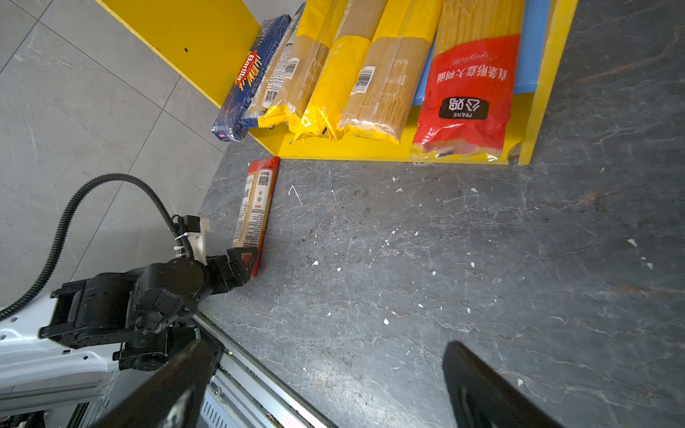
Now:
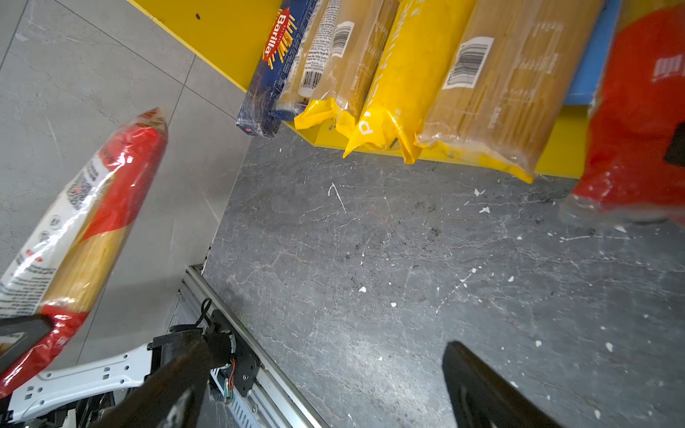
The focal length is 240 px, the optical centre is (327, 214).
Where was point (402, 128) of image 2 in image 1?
[327, 118]
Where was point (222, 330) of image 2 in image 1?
[187, 325]
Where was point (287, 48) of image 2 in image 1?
[254, 77]
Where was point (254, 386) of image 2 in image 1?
[217, 372]
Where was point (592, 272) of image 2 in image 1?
[461, 219]
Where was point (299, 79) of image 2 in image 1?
[263, 96]
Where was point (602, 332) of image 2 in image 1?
[468, 256]
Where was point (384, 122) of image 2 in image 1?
[316, 116]
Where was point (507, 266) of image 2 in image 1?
[413, 225]
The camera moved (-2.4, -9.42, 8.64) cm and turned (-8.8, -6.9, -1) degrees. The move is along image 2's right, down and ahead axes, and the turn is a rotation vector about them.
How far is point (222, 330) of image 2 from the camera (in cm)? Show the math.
Match in image 1: (187, 325)
Lens distortion: small, but non-square pixels can throw off triangulation
Estimated depth ~ 54.2 cm
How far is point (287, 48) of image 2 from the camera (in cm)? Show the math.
Match in image 1: (254, 77)
Lens distortion: small, but non-square pixels can throw off triangulation
Estimated depth ~ 33.9 cm
